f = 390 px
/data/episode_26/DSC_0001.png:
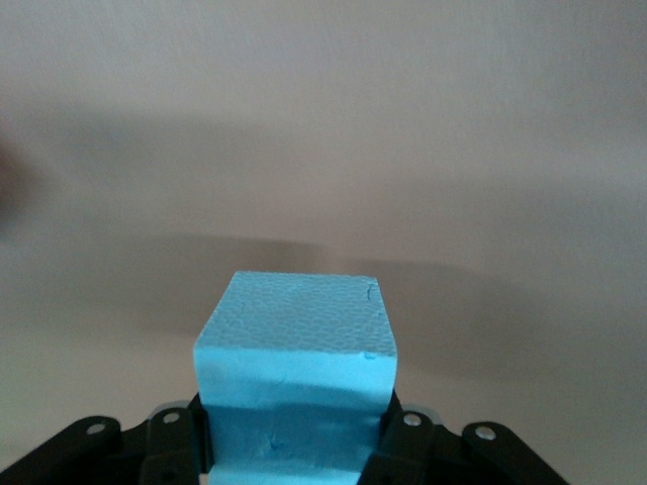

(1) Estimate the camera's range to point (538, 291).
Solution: It's roughly 230mm from the lens.
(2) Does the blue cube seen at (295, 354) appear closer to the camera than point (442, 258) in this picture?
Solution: Yes.
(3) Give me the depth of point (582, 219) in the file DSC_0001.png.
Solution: 214mm or so.
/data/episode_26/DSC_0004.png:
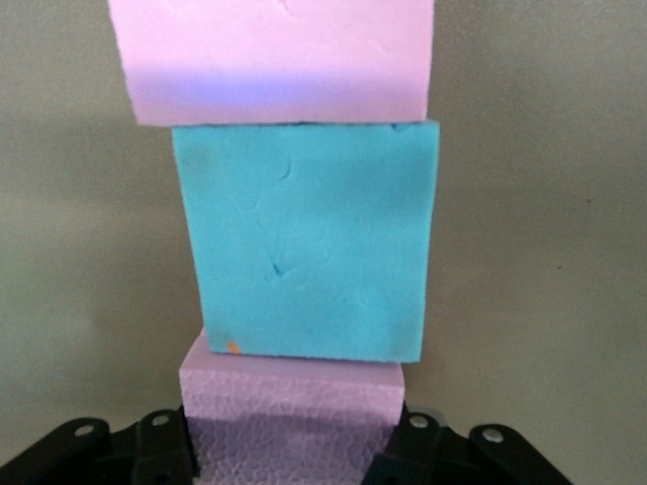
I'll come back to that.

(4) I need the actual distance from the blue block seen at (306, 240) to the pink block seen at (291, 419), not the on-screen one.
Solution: They're about 48mm apart.
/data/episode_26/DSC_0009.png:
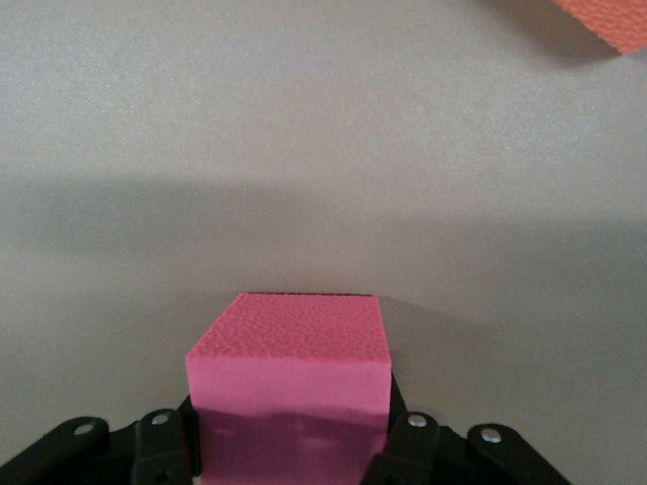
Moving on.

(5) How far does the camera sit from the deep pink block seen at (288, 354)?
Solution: I'd estimate 112mm.
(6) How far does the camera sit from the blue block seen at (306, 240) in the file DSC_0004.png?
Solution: Roughly 85mm from the viewpoint.
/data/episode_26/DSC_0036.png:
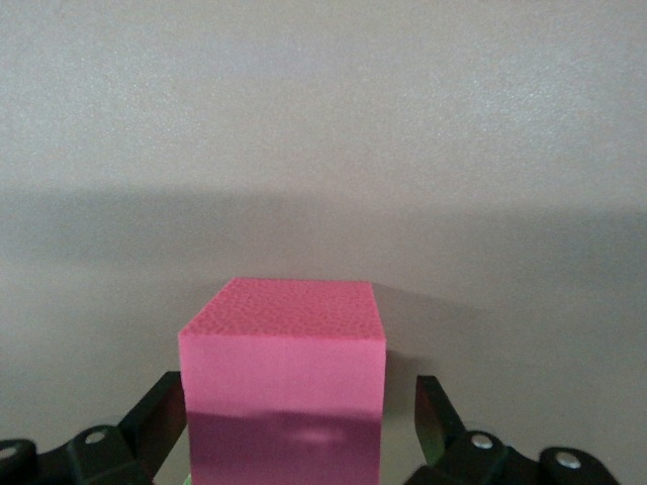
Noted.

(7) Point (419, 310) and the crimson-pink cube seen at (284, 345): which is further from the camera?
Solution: Point (419, 310), by depth.
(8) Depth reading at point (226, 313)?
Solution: I'd say 127mm.
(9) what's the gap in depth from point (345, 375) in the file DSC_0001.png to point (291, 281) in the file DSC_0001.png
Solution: That's about 39mm.
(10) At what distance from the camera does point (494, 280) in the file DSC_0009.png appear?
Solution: Point (494, 280) in the file DSC_0009.png sits about 164mm away.
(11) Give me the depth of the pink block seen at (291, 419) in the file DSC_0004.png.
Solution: I'd estimate 100mm.
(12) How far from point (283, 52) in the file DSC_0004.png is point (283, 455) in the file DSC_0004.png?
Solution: My estimate is 98mm.
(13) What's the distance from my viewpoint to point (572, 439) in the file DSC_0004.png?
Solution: That's 185mm.
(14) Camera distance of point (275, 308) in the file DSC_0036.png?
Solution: 131mm from the camera.
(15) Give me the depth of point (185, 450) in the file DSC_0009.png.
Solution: Roughly 94mm.
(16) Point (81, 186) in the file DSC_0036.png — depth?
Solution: I'd say 162mm.
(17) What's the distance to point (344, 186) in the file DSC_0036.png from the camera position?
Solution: The camera is 156mm from point (344, 186) in the file DSC_0036.png.
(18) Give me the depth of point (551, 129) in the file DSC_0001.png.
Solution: About 198mm from the camera.
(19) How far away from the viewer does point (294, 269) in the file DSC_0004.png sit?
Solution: It's about 88mm away.
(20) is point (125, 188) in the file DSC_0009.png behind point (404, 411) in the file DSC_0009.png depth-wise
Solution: Yes.
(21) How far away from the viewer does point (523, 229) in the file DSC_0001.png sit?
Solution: Approximately 217mm.
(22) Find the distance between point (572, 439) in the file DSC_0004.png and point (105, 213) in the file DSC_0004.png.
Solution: roughly 234mm
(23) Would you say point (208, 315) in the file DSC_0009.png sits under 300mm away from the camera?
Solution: Yes.
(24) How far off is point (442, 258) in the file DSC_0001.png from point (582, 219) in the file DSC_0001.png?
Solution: Estimated: 78mm.
